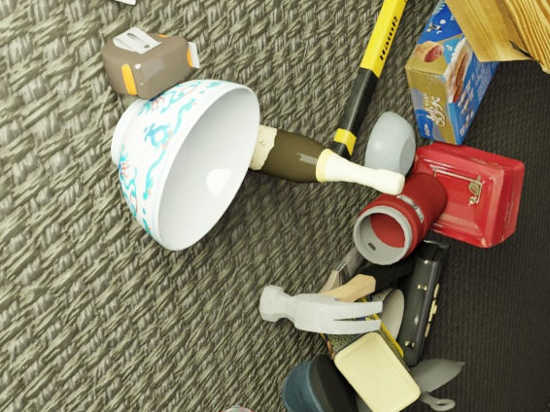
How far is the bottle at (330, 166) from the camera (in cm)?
84.4
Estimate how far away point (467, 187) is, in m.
1.296
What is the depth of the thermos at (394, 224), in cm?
124.0
